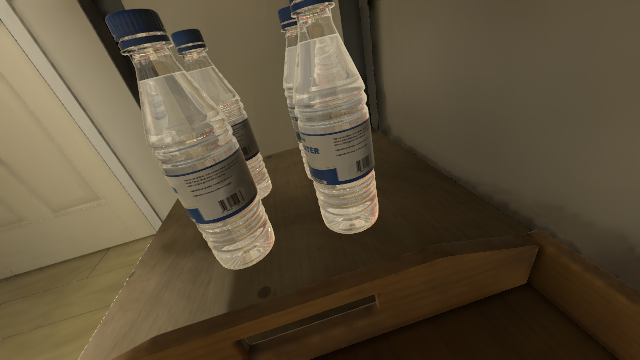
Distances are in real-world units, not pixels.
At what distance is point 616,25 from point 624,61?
0.02 metres

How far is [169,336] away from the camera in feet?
0.40

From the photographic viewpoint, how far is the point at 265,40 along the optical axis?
2.997 ft

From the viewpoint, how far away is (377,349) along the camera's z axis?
0.473 ft

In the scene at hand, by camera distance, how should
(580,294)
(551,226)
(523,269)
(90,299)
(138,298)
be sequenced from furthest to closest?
(90,299)
(138,298)
(551,226)
(523,269)
(580,294)

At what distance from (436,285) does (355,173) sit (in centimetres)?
10.4

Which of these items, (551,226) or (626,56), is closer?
(626,56)

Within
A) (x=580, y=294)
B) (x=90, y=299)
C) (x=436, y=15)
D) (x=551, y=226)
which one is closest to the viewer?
(x=580, y=294)

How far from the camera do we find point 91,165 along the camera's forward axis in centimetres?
99.0

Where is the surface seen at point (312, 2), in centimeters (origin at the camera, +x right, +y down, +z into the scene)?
(-0.5, -12.0, 16.0)

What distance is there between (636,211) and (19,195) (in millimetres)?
1676

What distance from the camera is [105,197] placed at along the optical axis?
3.479 feet

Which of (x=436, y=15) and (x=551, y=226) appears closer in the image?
(x=551, y=226)

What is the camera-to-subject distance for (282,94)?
1.01 meters

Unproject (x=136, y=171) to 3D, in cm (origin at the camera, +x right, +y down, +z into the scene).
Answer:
(-80.4, -3.7, 103.5)

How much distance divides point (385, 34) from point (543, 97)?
267 millimetres

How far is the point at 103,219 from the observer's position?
3.623ft

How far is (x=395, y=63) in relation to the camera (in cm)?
37.1

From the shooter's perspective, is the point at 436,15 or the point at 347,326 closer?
the point at 347,326

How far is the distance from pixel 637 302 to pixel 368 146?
16.7 centimetres

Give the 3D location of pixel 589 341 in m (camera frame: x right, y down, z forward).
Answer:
(0.145, 0.087, 0.127)

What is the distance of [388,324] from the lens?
0.15 m
